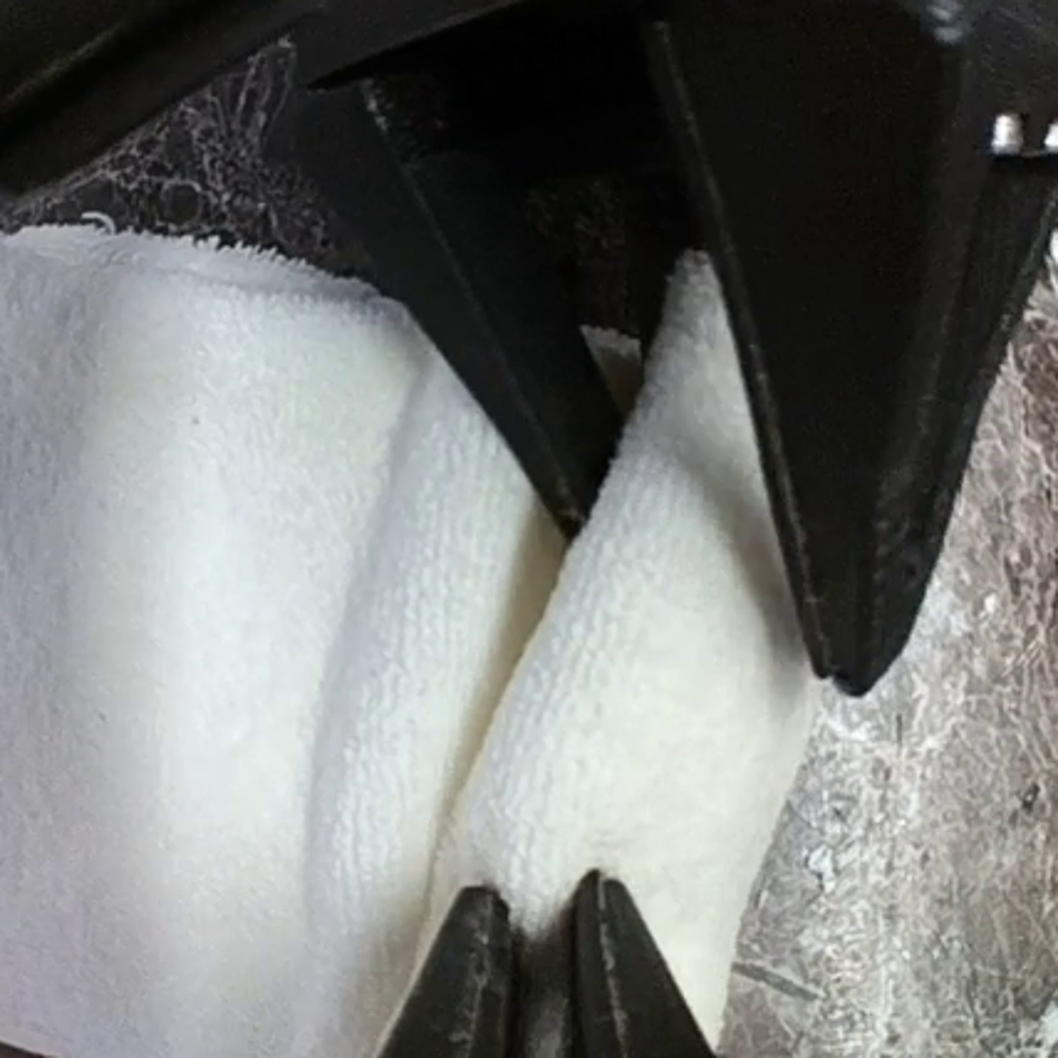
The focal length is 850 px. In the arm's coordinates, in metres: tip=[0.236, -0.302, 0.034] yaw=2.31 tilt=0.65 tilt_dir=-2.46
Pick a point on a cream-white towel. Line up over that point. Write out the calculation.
Cream-white towel: at (201, 655)
Spot straight below the gripper: (544, 916)
Error right in the image ≈ -0.047 m
Error up in the image ≈ 0.032 m
Image right, in the arm's axes = (cos(yaw), sin(yaw)) = (cos(2.31), sin(2.31)) = (-0.674, 0.739)
Image up, in the arm's axes = (-sin(yaw), cos(yaw)) = (-0.739, -0.674)
Move = error right × image right + error up × image up = -0.047 × (-0.674, 0.739) + 0.032 × (-0.739, -0.674) = (0.008, -0.056) m
Goal = tip + move = (0.236, -0.302) + (0.008, -0.056) = (0.244, -0.358) m
Distance to move = √(0.008² + (-0.056)²) = 0.057 m
Already lined up (within 0.02 m)? 0.057 ≥ 0.02, so no
